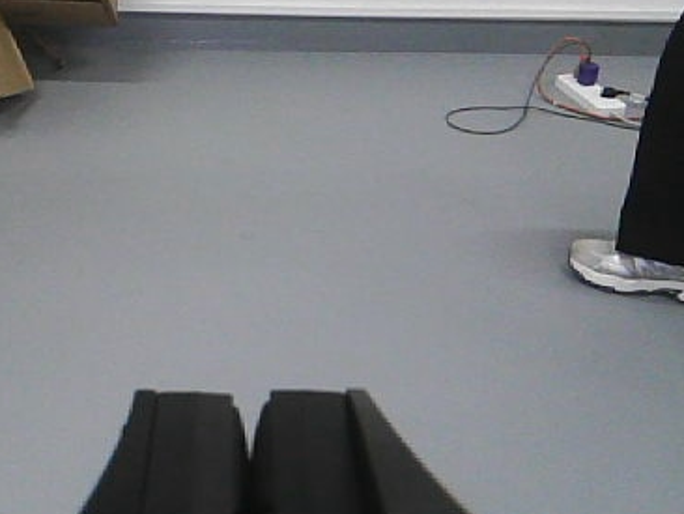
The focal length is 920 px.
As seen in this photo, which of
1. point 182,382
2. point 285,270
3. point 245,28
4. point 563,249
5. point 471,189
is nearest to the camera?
point 182,382

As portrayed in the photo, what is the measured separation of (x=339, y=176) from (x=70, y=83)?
831 mm

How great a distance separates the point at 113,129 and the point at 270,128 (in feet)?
1.235

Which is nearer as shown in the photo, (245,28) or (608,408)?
(608,408)

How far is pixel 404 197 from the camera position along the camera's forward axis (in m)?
1.990

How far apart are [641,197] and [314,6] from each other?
1236 millimetres

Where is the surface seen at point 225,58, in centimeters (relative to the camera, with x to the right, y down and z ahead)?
(-32.7, -55.9, 256.6)

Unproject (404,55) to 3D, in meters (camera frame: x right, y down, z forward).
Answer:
(0.179, -0.580, 2.664)

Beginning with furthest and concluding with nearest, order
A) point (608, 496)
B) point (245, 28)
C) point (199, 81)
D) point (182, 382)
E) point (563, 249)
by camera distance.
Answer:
point (245, 28) > point (199, 81) > point (563, 249) > point (182, 382) > point (608, 496)

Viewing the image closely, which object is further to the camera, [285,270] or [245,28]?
[245,28]

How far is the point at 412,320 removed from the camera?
1.632 metres

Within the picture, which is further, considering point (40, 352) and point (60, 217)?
point (60, 217)

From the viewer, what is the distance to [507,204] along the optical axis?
1.990 metres

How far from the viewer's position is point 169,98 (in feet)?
7.625

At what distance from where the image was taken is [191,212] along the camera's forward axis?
187.2 centimetres

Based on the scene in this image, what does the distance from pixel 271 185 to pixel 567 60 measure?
111.3cm

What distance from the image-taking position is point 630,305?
1.725 meters

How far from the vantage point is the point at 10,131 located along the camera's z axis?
211.9 cm

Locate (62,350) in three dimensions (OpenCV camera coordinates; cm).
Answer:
(-45.6, 15.4, 149.1)

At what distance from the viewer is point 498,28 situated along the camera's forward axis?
2.649 metres

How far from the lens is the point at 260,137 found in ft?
7.142

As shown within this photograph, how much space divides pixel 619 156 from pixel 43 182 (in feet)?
4.285

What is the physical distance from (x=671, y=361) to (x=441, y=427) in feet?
1.426
